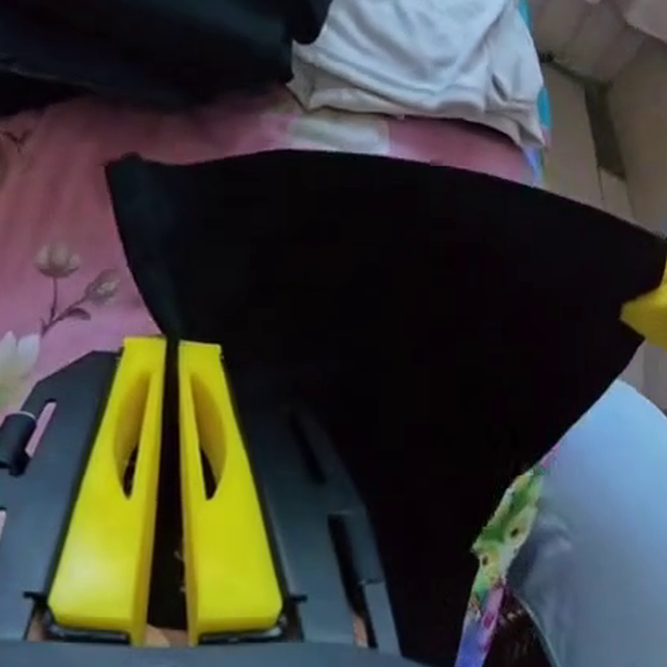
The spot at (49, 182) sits 0.308 m from the camera.
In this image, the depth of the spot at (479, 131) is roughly 0.418 m.
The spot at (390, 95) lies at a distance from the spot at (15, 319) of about 0.365 m.
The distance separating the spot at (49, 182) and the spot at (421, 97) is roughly 0.331 m.
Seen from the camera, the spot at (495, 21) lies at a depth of 0.402 m.
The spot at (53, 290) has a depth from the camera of 0.284 m.
